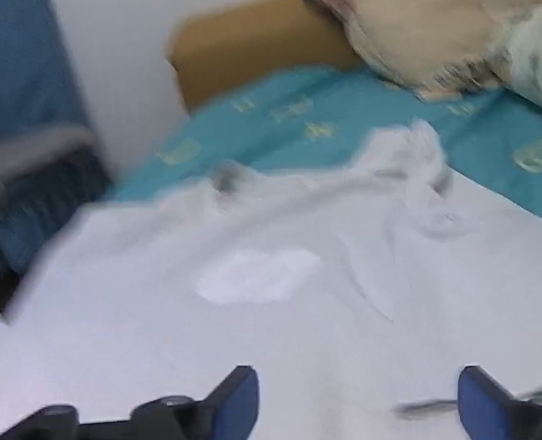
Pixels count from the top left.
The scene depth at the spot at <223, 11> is one hundred thirteen centimetres.
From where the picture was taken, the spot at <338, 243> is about forty-two centimetres away.
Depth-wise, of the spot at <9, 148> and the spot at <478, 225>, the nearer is the spot at <478, 225>.
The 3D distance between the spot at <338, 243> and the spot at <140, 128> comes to one hundred four centimetres.
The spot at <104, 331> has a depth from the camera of forty-one centimetres.
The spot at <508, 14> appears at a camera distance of seventy-nine centimetres.
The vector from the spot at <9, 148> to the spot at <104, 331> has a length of one hundred two centimetres.
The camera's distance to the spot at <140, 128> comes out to one hundred thirty-five centimetres.
